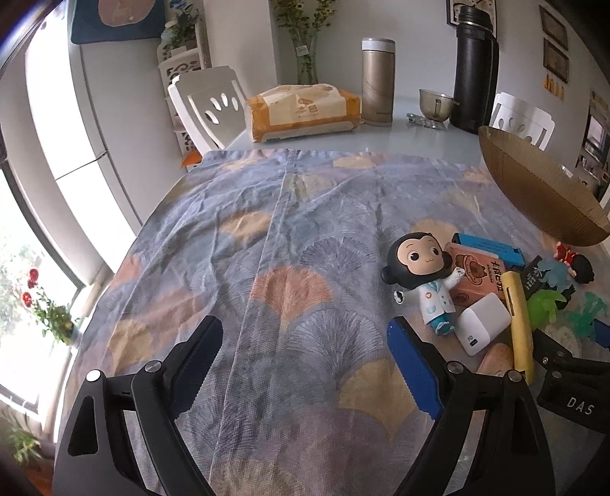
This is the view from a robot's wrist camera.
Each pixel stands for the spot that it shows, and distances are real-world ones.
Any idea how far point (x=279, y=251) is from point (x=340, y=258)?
4.7 cm
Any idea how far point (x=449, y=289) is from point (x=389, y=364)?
5.8 cm
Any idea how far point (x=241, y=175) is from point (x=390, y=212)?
17.9 cm
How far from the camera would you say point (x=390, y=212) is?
20.6 cm
